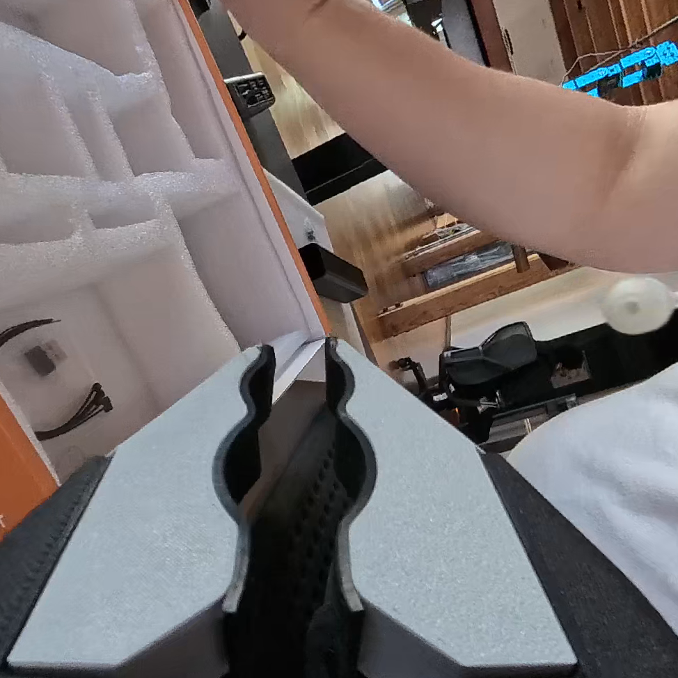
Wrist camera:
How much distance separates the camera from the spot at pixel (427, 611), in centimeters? Its depth is about 6.7 cm.
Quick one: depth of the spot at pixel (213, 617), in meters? 0.065 m from the camera.
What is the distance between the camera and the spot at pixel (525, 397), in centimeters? 426.1 cm, roughly.
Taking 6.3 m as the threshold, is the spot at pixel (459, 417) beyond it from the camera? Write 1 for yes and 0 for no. 0
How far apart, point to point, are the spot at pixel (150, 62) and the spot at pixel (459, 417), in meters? About 4.264 m, straight-line.
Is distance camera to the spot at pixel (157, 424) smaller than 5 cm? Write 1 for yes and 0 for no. 0
